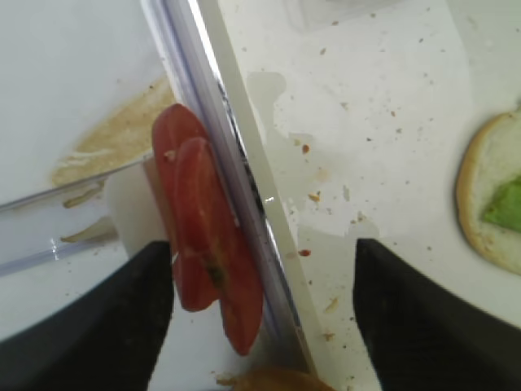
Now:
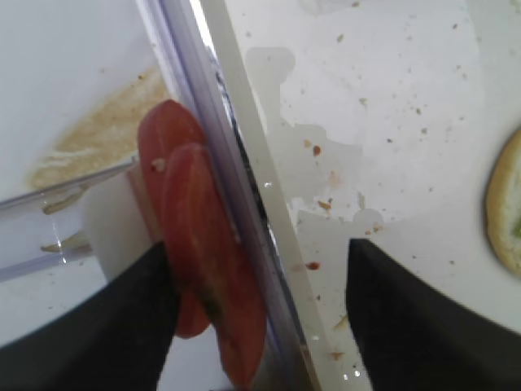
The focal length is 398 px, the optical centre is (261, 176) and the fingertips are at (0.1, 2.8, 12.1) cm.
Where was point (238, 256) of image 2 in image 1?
[238, 238]
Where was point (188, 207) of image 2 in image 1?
[196, 185]
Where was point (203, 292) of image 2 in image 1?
[209, 258]
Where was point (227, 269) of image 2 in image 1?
[228, 247]
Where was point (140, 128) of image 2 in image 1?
[154, 125]
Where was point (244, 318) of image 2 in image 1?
[244, 289]
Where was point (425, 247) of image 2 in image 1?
[404, 233]
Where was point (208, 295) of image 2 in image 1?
[213, 262]
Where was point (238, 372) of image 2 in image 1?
[239, 339]
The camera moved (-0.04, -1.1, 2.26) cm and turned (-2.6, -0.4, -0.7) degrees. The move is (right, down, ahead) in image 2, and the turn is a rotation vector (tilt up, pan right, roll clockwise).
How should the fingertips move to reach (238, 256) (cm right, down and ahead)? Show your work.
Same point in image 1: (238, 238)
Lens distortion: small
Without the rotation = (238, 238) rotated by (2.6, 0.4, 0.7) degrees = (240, 219)
Parallax in y = 219 - 256 = -37 px
Pixels from centre = 219 - 176 = 43 px
Depth = (focal length · move down - pixels from centre · move ahead) / parallax = (398 · (-1.1) - 43 · 2.26) / (-37) = (-437.8 - 97.18) / (-37) = -534.98 / (-37) = 14.5 cm
Right of the camera = (x - centre x) · depth / focal length = (238 - 261) · 14.5 / 398 = -0.8 cm
Down from the camera = (y - centre y) · depth / focal length = (256 - 176) · 14.5 / 398 = 2.9 cm
Offset = (right, down, depth) - fingertips = (-0.8, 2.9, 14.5) - (0.1, 2.8, 12.1) = (-0.9, 0.1, 2.4) cm
Between the fingers? no
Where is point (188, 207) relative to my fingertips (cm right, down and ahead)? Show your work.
Same point in image 1: (196, 185)
Lens distortion: small
Without the rotation = (196, 185) rotated by (2.6, 0.4, 0.7) degrees = (199, 166)
Parallax in y = 166 - 207 = -41 px
Pixels from centre = 166 - 176 = -10 px
Depth = (focal length · move down - pixels from centre · move ahead) / parallax = (398 · (-1.1) - (-10) · 2.26) / (-41) = (-437.8 - (-22.6)) / (-41) = -415.2 / (-41) = 10.1 cm
Right of the camera = (x - centre x) · depth / focal length = (188 - 261) · 10.1 / 398 = -1.9 cm
Down from the camera = (y - centre y) · depth / focal length = (207 - 176) · 10.1 / 398 = 0.8 cm
Offset = (right, down, depth) - fingertips = (-1.9, 0.8, 10.1) - (0.1, 2.8, 12.1) = (-2.0, -2.0, -2.0) cm
Between the fingers? no
